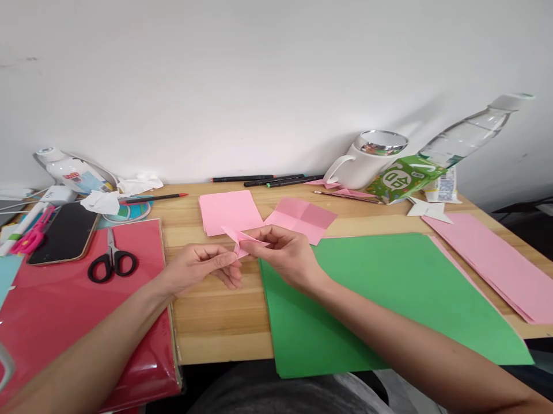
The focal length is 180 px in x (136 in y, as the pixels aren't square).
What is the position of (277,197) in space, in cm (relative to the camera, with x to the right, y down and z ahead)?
(0.0, -2.8, 41.0)

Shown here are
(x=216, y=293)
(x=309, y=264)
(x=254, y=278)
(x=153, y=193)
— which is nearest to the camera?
(x=309, y=264)

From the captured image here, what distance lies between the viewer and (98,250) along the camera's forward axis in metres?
0.24

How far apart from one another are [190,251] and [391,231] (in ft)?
1.16

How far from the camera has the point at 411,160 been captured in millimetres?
385

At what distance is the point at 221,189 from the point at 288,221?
0.584ft

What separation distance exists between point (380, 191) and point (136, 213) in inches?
19.77

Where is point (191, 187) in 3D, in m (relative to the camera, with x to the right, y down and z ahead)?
(-0.198, -0.062, 0.400)

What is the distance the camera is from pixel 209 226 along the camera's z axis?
0.31m

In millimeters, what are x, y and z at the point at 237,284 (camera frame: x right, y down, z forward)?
(-48, 128, 221)

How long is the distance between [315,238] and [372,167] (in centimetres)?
21.6

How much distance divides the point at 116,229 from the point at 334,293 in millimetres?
351

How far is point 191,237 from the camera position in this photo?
12.14 inches

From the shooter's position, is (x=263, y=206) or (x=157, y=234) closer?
(x=157, y=234)

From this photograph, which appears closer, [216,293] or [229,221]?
[216,293]

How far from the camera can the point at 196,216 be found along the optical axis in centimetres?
34.0

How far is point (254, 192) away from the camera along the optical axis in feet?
1.34

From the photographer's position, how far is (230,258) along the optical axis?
221 mm

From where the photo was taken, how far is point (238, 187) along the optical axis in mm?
415

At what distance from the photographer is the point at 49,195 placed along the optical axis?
0.909 ft

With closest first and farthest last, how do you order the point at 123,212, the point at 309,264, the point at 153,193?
the point at 309,264 < the point at 123,212 < the point at 153,193

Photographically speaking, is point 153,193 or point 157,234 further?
point 153,193

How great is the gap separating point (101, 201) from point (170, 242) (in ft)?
0.59
